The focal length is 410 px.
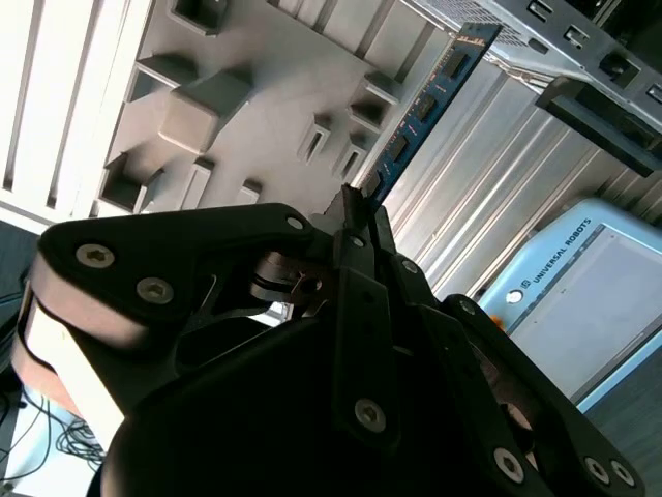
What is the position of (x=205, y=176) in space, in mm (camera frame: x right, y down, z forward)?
(-113, -62, 372)

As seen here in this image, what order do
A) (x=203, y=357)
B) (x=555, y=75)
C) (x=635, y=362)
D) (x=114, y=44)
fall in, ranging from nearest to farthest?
1. (x=203, y=357)
2. (x=555, y=75)
3. (x=114, y=44)
4. (x=635, y=362)

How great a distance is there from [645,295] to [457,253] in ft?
0.716

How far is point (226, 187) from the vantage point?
387mm

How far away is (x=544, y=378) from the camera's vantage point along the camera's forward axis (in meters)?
0.106

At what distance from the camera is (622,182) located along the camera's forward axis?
15.71 inches

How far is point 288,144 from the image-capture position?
14.50 inches

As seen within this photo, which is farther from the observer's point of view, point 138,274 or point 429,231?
point 429,231

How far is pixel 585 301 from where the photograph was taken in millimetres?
441

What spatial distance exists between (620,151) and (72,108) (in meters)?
0.418

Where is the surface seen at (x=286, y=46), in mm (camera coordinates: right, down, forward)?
(-35, -161, 329)

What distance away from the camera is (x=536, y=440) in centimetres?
9.5

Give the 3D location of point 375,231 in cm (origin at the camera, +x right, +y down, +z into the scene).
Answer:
(1.7, -0.5, 15.0)

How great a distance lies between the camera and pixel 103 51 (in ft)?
1.081

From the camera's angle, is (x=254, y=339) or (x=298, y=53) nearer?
(x=254, y=339)

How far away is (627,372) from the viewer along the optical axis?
51.6 centimetres

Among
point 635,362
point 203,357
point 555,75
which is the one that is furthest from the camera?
point 635,362

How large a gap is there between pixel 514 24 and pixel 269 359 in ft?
0.623

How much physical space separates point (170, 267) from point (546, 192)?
0.408 meters

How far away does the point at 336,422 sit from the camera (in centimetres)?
6.4

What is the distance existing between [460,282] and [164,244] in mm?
412

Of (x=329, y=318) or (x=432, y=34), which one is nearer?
(x=329, y=318)

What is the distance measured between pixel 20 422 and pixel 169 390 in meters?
1.977
